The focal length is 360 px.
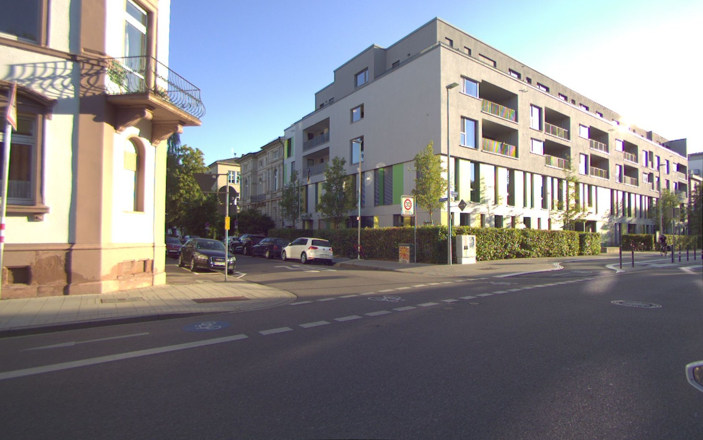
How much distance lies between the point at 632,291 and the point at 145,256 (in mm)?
12798

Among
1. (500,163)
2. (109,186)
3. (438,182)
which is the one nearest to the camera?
(109,186)

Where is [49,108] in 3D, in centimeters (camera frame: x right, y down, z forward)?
(-699, -251, 828)

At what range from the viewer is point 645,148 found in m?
50.7

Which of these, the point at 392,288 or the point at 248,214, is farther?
the point at 248,214

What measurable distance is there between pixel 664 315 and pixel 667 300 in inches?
76.1

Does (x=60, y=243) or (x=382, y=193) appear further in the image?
(x=382, y=193)

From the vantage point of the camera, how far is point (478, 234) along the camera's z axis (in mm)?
20256

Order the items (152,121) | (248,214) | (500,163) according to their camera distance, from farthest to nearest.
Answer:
(248,214)
(500,163)
(152,121)

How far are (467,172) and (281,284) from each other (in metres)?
19.4

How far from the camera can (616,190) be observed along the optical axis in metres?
43.5

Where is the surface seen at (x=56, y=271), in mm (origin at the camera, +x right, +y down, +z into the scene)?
(-6811, 1081, 8258)

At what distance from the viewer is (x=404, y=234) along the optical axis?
20.3 metres

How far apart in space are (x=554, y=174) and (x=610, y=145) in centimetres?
1416

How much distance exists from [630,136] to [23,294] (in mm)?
58501

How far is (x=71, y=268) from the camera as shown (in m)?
8.39

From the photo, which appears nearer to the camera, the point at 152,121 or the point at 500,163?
the point at 152,121

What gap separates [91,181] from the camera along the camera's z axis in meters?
8.70

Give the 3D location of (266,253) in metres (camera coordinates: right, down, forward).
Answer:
(-5.72, 1.94, 23.53)

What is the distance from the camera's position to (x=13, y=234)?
311 inches

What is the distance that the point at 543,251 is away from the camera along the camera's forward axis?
25188mm

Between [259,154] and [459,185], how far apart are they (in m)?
34.9

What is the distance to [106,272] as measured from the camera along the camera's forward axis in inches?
351
